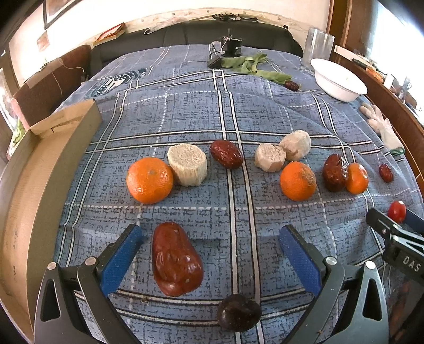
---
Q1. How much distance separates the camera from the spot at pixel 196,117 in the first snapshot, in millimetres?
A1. 184 mm

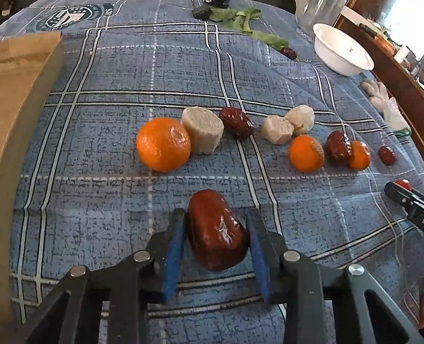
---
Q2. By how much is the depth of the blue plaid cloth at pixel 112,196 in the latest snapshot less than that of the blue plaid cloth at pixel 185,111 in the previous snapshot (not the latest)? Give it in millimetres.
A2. 64 mm

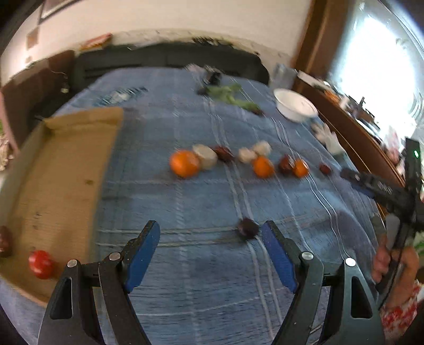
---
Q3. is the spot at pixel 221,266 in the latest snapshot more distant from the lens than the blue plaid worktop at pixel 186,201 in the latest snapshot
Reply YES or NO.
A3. NO

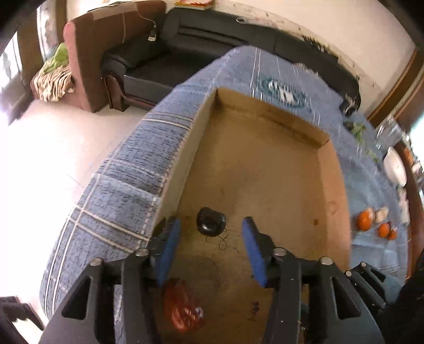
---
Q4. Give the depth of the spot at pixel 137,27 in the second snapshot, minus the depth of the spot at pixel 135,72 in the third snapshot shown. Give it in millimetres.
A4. -257 mm

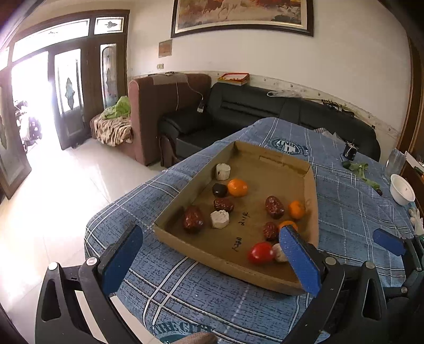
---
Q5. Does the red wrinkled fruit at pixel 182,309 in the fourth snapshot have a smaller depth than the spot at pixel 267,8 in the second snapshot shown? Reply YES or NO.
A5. YES

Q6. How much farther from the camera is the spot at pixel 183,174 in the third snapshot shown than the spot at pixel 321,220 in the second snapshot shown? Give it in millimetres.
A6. 44 mm

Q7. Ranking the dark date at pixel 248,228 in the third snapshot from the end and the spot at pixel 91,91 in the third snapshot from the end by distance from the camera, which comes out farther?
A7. The spot at pixel 91,91 in the third snapshot from the end

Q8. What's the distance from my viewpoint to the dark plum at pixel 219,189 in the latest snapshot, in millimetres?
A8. 273 mm

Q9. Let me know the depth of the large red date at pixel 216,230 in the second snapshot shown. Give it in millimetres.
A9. 106 mm

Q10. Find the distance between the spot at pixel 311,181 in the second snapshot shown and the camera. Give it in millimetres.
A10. 176 mm

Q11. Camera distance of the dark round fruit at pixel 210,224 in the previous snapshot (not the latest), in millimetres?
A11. 130 mm

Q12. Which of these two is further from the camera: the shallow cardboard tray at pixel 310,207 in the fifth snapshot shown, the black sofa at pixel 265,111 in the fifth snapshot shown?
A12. The black sofa

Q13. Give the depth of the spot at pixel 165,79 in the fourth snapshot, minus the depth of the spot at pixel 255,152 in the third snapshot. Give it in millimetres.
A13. 586 mm

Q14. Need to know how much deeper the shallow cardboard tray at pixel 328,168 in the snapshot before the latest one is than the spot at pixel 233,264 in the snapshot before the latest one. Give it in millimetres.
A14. 73 mm

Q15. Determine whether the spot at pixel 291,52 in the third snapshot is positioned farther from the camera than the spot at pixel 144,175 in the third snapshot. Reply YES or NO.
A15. YES

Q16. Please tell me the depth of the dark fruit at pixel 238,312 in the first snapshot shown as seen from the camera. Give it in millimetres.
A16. 67 mm

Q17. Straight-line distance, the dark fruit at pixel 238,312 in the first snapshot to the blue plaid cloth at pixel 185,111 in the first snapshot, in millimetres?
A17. 204 mm

